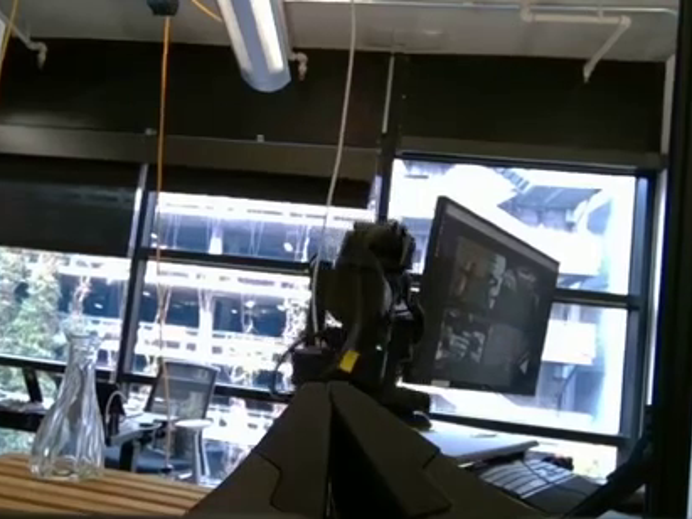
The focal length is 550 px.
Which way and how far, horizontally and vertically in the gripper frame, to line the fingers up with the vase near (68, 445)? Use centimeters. 19.0 cm left and 21.8 cm down
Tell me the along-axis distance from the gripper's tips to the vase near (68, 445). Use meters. 0.308 m
